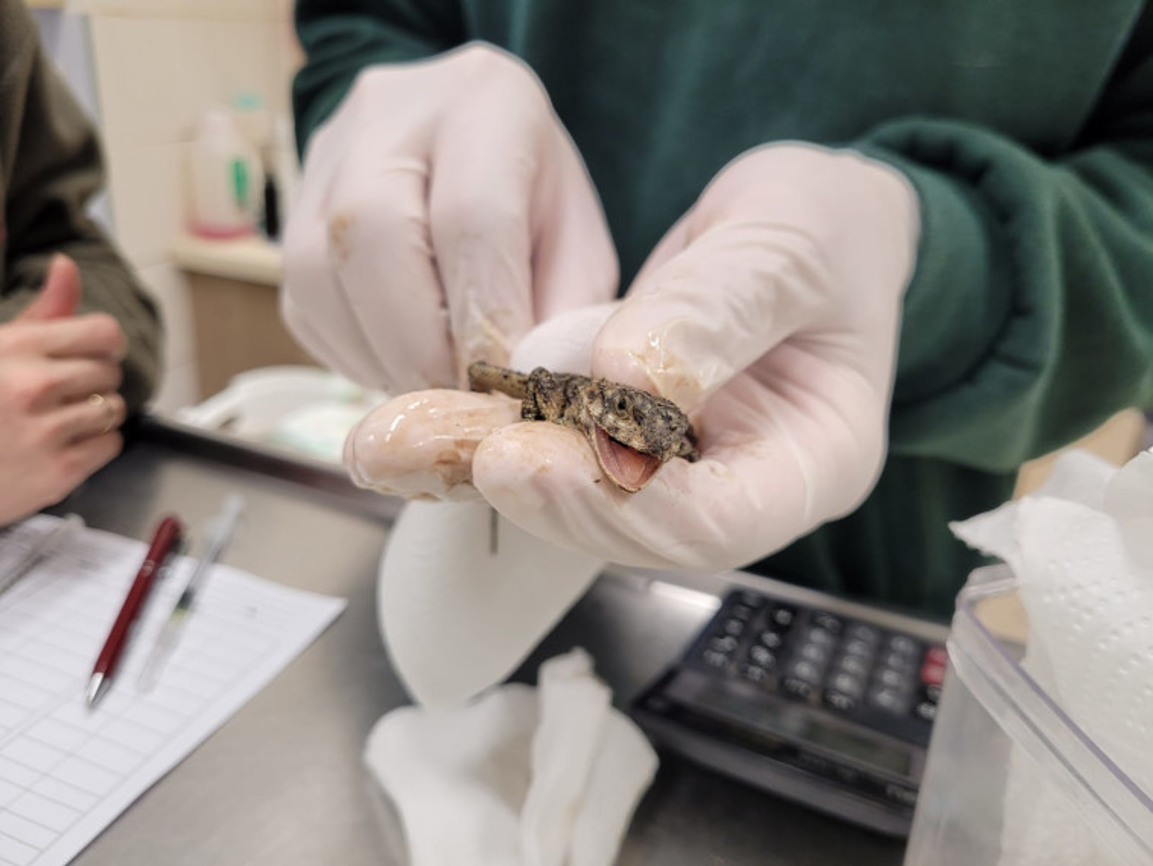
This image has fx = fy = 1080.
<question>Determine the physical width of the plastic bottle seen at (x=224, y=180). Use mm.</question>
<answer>84 mm</answer>
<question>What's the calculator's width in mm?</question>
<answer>124 mm</answer>
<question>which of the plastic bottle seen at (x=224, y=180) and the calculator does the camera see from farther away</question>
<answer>the plastic bottle</answer>
